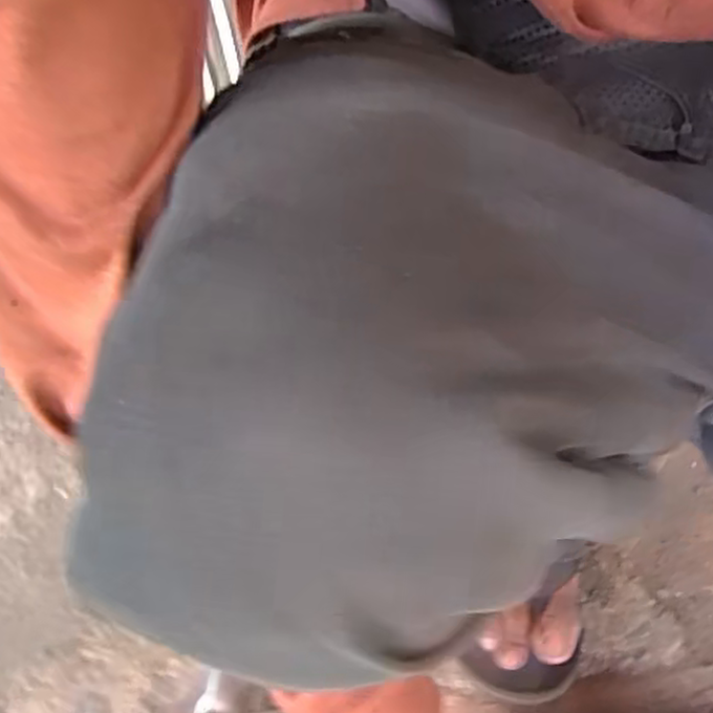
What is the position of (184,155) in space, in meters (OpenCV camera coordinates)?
(-0.043, -0.054, 0.229)

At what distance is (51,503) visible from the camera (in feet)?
2.099

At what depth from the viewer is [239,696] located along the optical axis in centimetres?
48.4

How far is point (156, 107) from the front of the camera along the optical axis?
22.8 cm

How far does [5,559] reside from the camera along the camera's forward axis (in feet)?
2.030

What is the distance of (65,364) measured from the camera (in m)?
0.274

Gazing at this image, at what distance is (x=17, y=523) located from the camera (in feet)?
2.087

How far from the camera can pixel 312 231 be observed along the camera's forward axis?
16.6cm

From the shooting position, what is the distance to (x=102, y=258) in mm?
234

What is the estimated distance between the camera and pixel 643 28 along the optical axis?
0.234 metres
